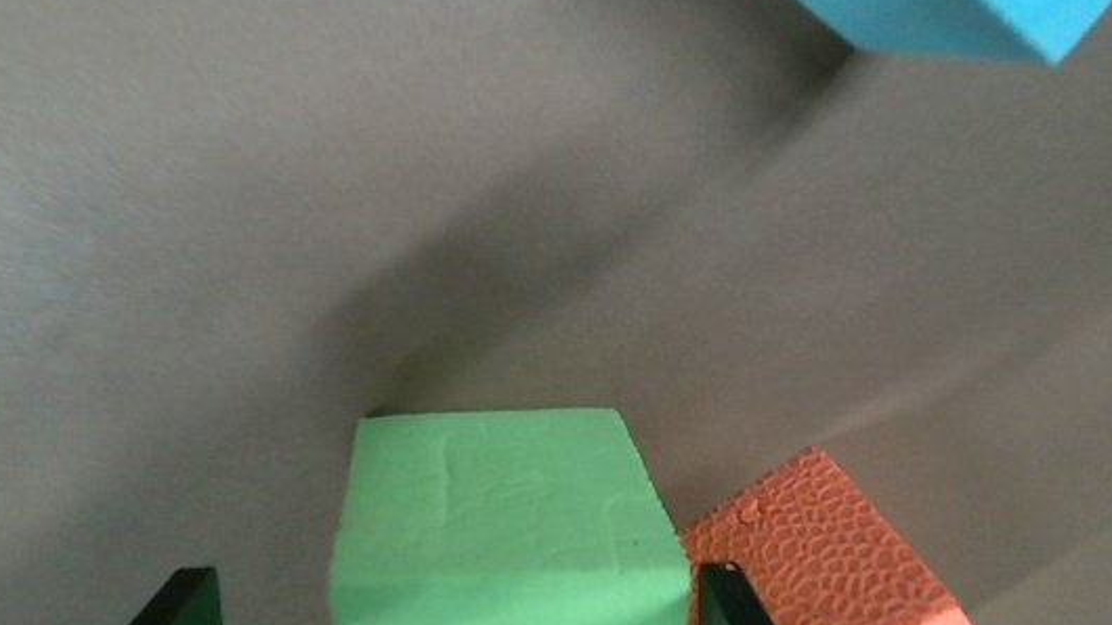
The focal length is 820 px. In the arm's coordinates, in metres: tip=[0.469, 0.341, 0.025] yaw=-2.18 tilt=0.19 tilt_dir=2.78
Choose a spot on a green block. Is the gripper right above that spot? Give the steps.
Green block: pixel (506, 586)
Going straight down, the gripper lands at: (461, 575)
Gap right in the image ≈ 0.008 m
Gap up in the image ≈ 0.022 m
Image right, in the arm's axes = (cos(yaw), sin(yaw)) = (cos(-2.18), sin(-2.18)) = (-0.572, -0.820)
Image up, in the arm's axes = (-sin(yaw), cos(yaw)) = (0.820, -0.572)
Move = gap right × image right + gap up × image up = 0.008 × (-0.572, -0.820) + 0.022 × (0.820, -0.572) = (0.013, -0.019) m
New position = tip + move = (0.469, 0.341) + (0.013, -0.019) = (0.482, 0.322) m
Distance to move = √(0.013² + (-0.019)²) = 0.023 m
Lined up (within 0.02 m)? 0.023 ≥ 0.02, so no
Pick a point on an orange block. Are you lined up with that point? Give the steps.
Orange block: pixel (842, 586)
Going straight down, the gripper lands at: (461, 575)
Gap right in the image ≈ 0.077 m
Gap up in the image ≈ -0.004 m
Image right, in the arm's axes = (cos(yaw), sin(yaw)) = (cos(-2.18), sin(-2.18)) = (-0.572, -0.820)
Image up, in the arm's axes = (-sin(yaw), cos(yaw)) = (0.820, -0.572)
Move = gap right × image right + gap up × image up = 0.077 × (-0.572, -0.820) + (-0.004) × (0.820, -0.572) = (-0.047, -0.061) m
New position = tip + move = (0.469, 0.341) + (-0.047, -0.061) = (0.422, 0.280) m
Distance to move = √((-0.047)² + (-0.061)²) = 0.077 m
Lined up (within 0.02 m)? 0.077 ≥ 0.02, so no
